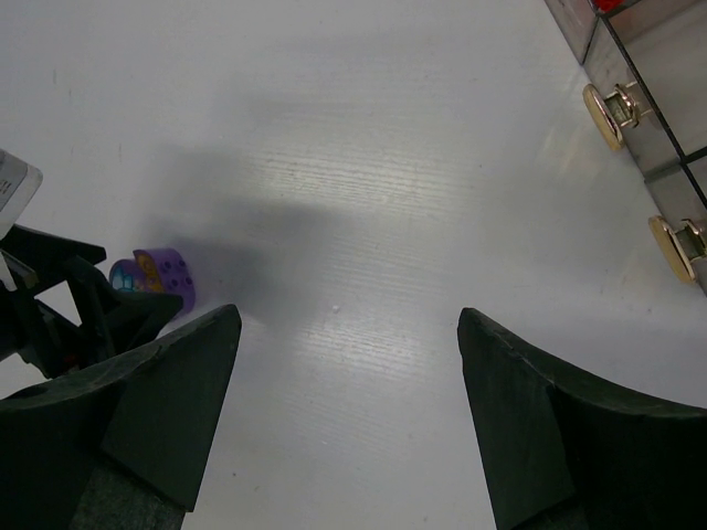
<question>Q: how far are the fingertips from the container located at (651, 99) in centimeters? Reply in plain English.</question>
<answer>The distance separating the container located at (651, 99) from the fingertips is 17.1cm.</answer>
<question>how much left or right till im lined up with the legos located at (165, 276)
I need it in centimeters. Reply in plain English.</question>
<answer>For the fingers to line up with the legos located at (165, 276), the hand should shift 15.6cm left.</answer>
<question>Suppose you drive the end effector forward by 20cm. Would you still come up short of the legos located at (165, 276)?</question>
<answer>No.</answer>
